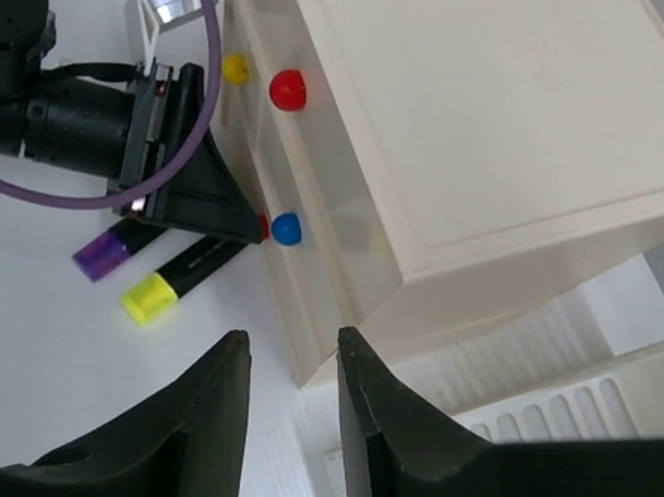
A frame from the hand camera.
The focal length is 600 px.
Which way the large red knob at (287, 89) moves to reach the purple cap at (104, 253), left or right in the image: left.
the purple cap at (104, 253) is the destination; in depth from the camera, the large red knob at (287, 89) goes farther
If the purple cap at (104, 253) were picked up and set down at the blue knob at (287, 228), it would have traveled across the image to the right.
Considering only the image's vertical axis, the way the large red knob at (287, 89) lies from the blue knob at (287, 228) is up.
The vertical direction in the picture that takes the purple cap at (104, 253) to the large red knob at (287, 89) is up.
